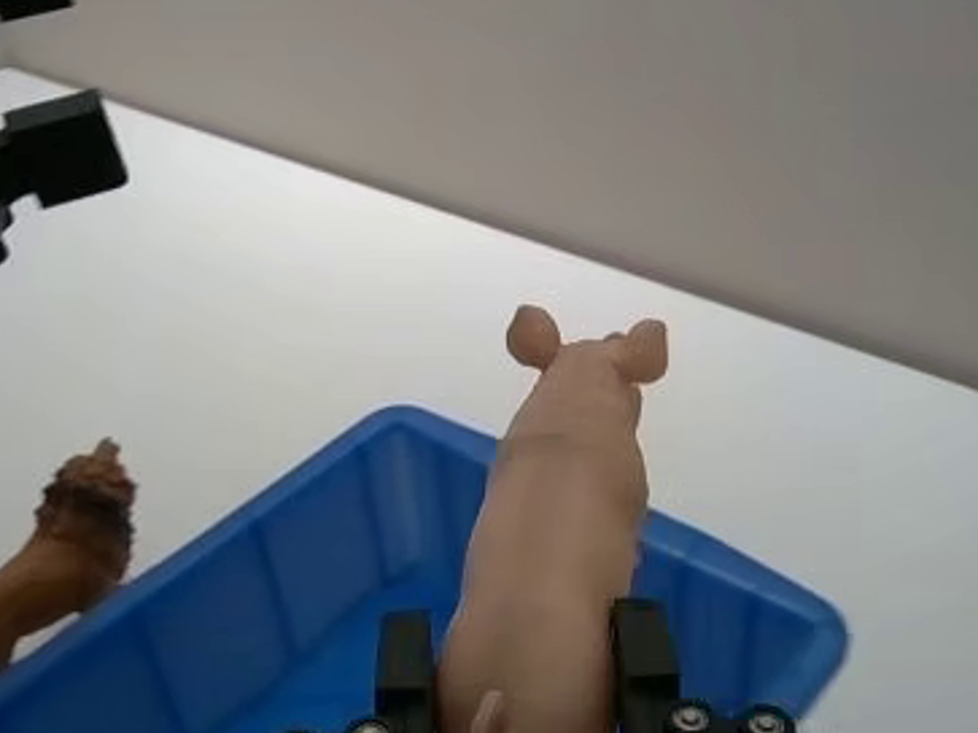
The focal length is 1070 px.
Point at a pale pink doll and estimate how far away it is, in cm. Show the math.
Location: (550, 540)
Endpoints: (466, 555), (631, 580)
Apparent span = sqrt((631 - 466)^2 + (580 - 555)^2) = 167 px
Physical span: about 2.7 cm
Distance from the camera = focal length * physical span / apparent span = 1070 * 2.7 / 167 = 17.3 cm
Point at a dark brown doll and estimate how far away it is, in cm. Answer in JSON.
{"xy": [41, 586], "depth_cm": 35.4}
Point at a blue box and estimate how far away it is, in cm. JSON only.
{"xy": [176, 648], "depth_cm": 32.7}
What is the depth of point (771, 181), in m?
0.509
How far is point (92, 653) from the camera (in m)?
0.303
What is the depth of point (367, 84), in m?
0.651
